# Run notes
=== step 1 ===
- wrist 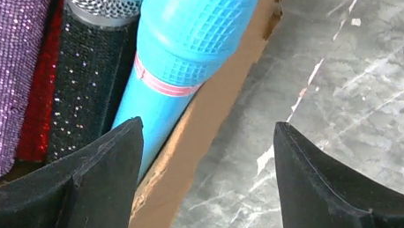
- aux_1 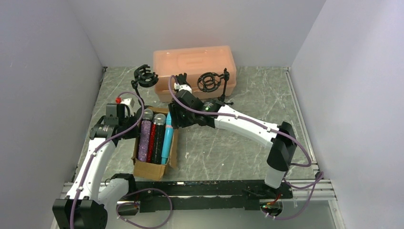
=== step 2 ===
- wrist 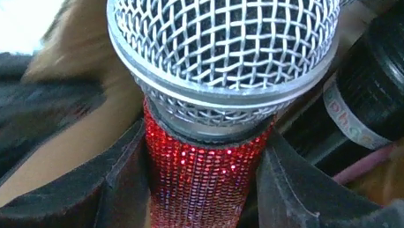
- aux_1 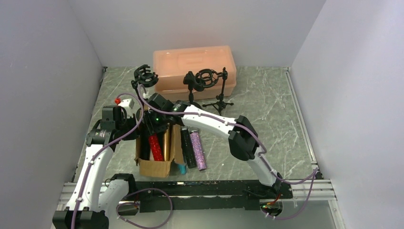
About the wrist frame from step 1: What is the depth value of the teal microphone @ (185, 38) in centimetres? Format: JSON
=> {"answer_cm": 15.7}
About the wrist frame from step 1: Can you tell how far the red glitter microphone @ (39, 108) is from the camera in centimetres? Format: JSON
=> {"answer_cm": 26.8}
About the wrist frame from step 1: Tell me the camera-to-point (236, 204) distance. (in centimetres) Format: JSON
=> {"answer_cm": 36.0}
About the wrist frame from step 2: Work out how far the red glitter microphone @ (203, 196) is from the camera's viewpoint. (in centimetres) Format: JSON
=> {"answer_cm": 12.4}
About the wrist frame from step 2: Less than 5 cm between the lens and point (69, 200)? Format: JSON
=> {"answer": false}
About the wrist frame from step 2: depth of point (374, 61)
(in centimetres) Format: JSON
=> {"answer_cm": 13.2}
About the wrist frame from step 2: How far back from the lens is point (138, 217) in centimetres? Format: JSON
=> {"answer_cm": 11.2}
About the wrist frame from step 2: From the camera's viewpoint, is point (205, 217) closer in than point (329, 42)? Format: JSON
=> {"answer": false}
